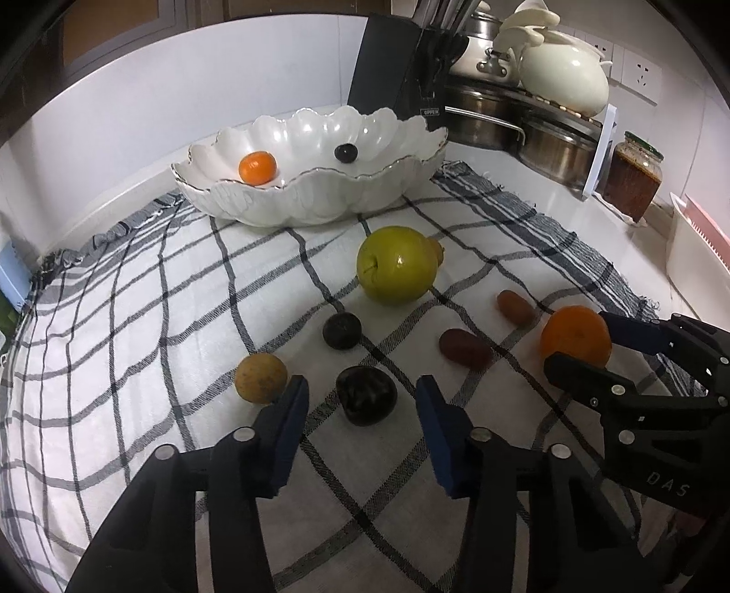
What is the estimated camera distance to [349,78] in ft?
1.249

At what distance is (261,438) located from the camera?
73 millimetres

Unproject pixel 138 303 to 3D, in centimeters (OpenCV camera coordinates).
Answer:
(-18.9, -0.6, 18.3)

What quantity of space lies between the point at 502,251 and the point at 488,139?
0.337m

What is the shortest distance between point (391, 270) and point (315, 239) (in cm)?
9.8

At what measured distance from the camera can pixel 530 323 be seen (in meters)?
0.163

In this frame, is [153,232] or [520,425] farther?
[153,232]

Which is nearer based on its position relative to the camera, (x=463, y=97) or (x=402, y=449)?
(x=402, y=449)

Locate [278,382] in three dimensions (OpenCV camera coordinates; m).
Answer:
(-0.041, 0.035, 0.129)

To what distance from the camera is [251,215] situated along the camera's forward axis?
189 millimetres

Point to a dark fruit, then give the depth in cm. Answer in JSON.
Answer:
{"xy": [365, 395], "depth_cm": 12.0}

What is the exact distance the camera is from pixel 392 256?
0.150 m

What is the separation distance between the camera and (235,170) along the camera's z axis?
0.293 meters

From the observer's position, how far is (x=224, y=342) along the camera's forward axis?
0.160 meters

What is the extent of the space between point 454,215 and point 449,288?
10.2 centimetres

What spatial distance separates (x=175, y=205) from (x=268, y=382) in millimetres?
313

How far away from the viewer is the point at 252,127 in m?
0.306
